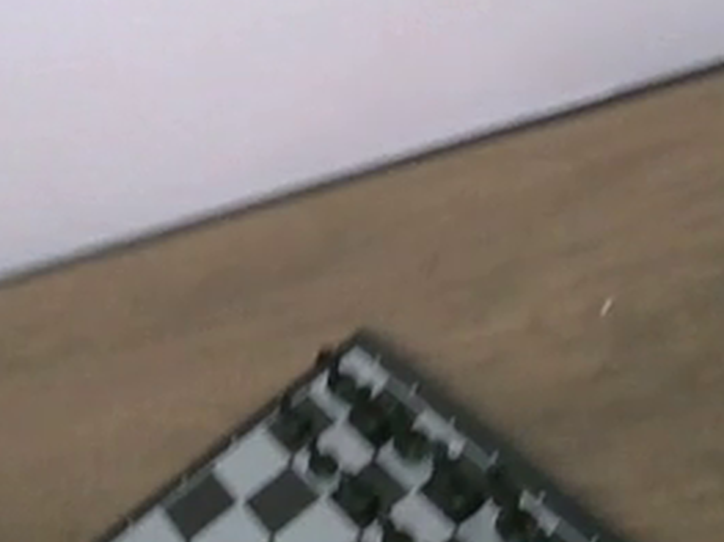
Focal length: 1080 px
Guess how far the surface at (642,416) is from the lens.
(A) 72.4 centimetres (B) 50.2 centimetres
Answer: (B)
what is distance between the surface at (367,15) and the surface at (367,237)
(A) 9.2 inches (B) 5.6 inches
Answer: (B)
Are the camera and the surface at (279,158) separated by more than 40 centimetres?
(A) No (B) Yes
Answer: (B)
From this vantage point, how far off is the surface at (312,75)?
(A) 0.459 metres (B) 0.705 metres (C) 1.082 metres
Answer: (B)
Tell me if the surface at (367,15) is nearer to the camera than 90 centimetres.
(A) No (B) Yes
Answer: (B)
